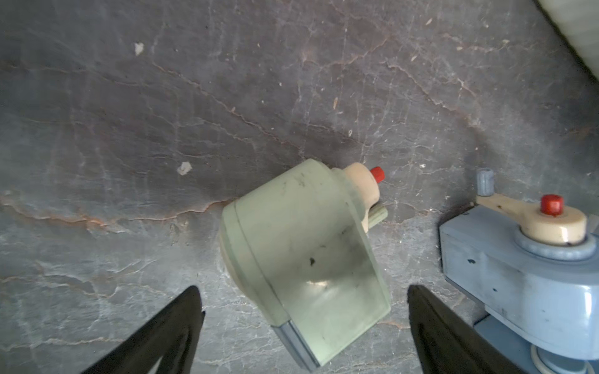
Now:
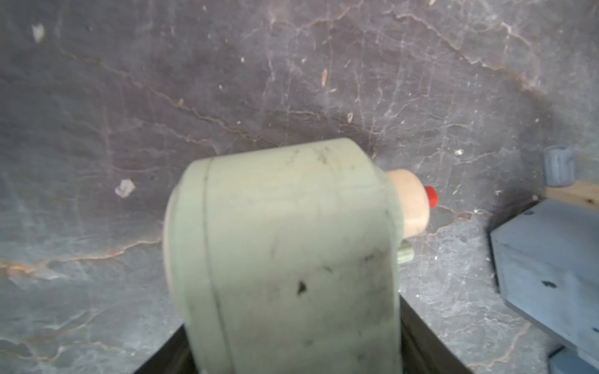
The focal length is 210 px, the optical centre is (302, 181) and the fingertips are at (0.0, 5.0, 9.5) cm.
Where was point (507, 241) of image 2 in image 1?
[448, 232]
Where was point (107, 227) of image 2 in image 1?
[166, 196]
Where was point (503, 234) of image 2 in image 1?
[447, 227]
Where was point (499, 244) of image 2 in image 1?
[444, 234]
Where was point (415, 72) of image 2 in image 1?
[397, 106]
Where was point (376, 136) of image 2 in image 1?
[367, 148]
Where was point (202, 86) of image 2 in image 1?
[249, 99]
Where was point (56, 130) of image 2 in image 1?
[140, 120]
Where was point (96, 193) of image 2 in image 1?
[163, 170]
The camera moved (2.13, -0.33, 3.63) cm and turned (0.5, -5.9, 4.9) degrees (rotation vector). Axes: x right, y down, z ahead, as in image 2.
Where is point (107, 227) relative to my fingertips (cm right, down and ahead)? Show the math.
Same point in image 1: (166, 196)
Lens distortion: small
Corrected for the turn = (166, 196) rotated by (-0.5, 5.9, -4.9) degrees = (196, 207)
Shift in x = 196 − 107 = 89 px
Pixels from centre = 196 − 302 = -106 px
Depth = (focal length × move right − pixels from centre × move ahead) ÷ shift = (210 × 2.13 − (-106) × 3.63) ÷ 89 = (447.3 − (-384.78)) ÷ 89 = 832.08 ÷ 89 = 9.3 cm
Right of the camera = (x − centre x) × depth ÷ focal length = (107 − 302) × 9.3 ÷ 210 = -8.6 cm
Down from the camera = (y − centre y) × depth ÷ focal length = (227 − 181) × 9.3 ÷ 210 = 2.0 cm
Offset = (right, down, depth) − fingertips = (-8.6, 2.0, 9.3) − (0.0, 5.0, 9.5) = (-8.6, -3.0, -0.2) cm
If I closed now, would that point be between the fingertips? no
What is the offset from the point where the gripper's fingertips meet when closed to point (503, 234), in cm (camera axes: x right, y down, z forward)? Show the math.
Same point in image 1: (447, 227)
Lens distortion: small
Corrected for the turn = (447, 227) rotated by (-0.5, 5.9, -4.9) degrees = (486, 218)
Shift in x = 486 − 503 = -17 px
Pixels from centre = 486 − 302 = 184 px
Depth = (focal length × move right − pixels from centre × move ahead) ÷ shift = (210 × 2.13 − 184 × 3.63) ÷ (-17) = (447.3 − 667.92) ÷ (-17) = -220.62 ÷ (-17) = 13.0 cm
Right of the camera ≈ 12.5 cm
Down from the camera ≈ 3.1 cm
Offset = (right, down, depth) − fingertips = (12.5, 3.1, 13.0) − (0.0, 5.0, 9.5) = (12.5, -1.9, 3.5) cm
If I closed now, would that point be between the fingertips? no
